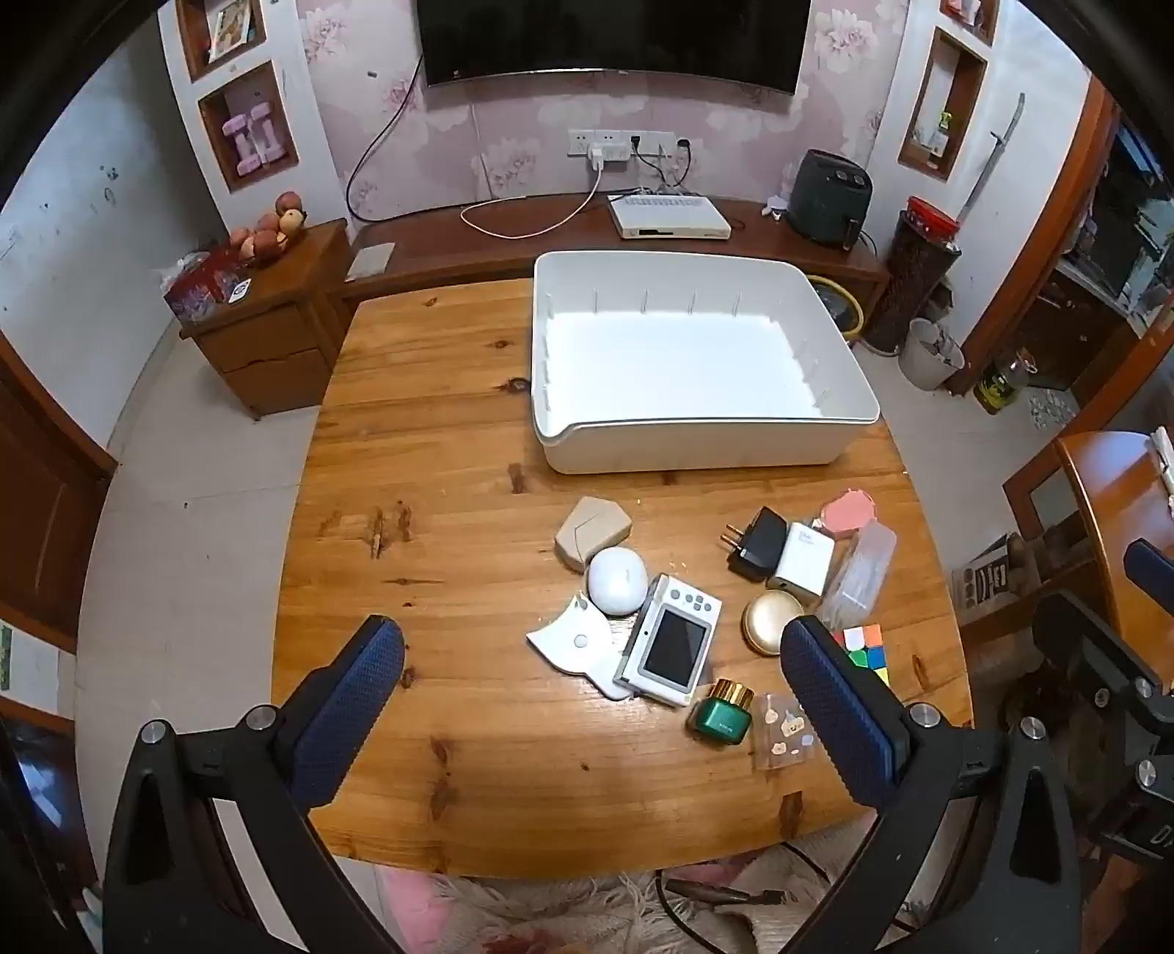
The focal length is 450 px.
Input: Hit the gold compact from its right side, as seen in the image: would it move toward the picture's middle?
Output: yes
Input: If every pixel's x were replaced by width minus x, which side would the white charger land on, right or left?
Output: left
